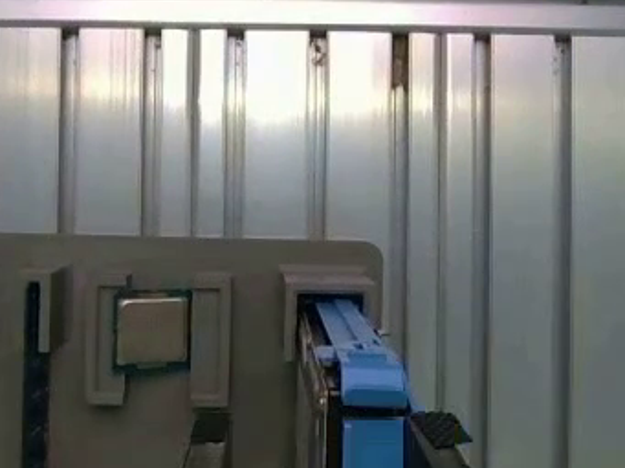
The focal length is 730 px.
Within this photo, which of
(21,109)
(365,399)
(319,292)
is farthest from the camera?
(21,109)

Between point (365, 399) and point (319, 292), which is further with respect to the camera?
point (319, 292)

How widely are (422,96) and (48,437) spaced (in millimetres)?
239

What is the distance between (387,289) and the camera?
0.357 meters

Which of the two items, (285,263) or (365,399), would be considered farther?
(285,263)

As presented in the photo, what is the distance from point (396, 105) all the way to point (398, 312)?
0.101 metres

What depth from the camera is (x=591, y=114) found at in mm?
360

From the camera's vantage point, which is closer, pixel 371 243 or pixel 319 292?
pixel 319 292

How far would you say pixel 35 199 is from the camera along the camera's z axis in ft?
1.123

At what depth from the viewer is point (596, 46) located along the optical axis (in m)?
0.357

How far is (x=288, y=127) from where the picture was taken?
0.350 metres

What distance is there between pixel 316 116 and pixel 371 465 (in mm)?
196

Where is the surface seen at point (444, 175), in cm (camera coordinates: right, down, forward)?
(6.4, -2.9, 35.8)

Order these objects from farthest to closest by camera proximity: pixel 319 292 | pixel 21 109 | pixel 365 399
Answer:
pixel 21 109
pixel 319 292
pixel 365 399

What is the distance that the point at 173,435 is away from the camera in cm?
34.4

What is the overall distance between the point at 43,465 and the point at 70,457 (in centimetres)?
1.2

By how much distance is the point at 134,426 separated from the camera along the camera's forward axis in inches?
13.49

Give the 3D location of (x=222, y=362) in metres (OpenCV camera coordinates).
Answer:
(-0.041, 0.058, 0.335)

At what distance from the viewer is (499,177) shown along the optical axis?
35.9cm

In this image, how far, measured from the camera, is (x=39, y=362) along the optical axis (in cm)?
32.3

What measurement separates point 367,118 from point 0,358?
8.13 inches

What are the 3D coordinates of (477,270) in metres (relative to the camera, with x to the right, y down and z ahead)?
(0.080, 0.017, 0.363)

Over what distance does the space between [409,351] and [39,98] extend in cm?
21.6
